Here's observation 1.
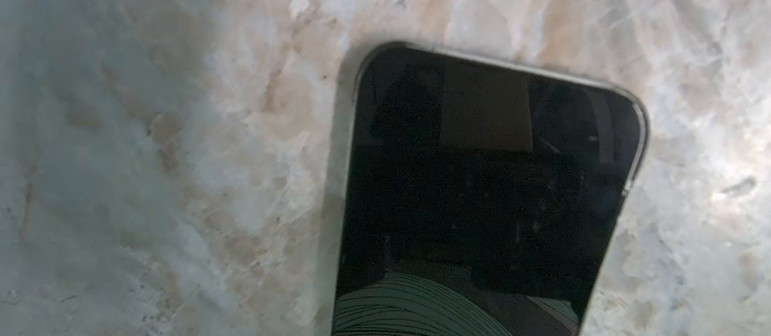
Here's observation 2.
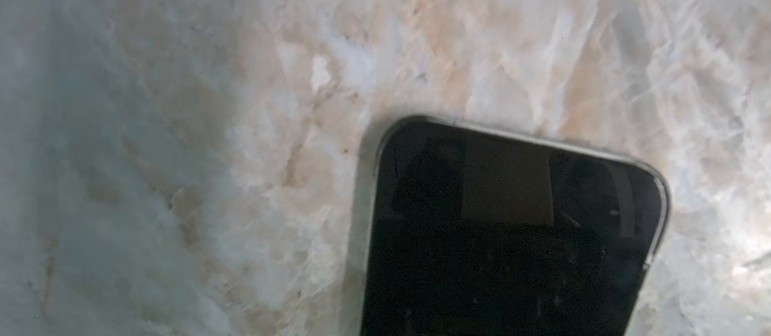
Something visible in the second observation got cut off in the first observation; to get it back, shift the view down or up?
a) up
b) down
a

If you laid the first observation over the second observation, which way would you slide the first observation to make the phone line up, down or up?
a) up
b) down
b

